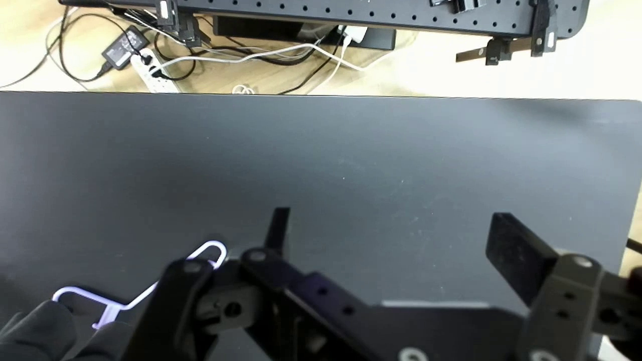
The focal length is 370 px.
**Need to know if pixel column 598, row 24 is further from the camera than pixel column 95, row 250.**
yep

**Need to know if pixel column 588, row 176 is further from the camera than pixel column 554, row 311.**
yep

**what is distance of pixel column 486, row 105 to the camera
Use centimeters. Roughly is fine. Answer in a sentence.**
Pixel column 486, row 105 sits about 59 centimeters away.

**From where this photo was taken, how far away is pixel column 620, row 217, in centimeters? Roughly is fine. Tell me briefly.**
Close to 68 centimeters.

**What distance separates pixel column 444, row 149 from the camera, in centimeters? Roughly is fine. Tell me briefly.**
60 centimeters.

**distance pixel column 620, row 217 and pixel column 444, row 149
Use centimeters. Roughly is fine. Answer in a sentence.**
It's about 38 centimeters.

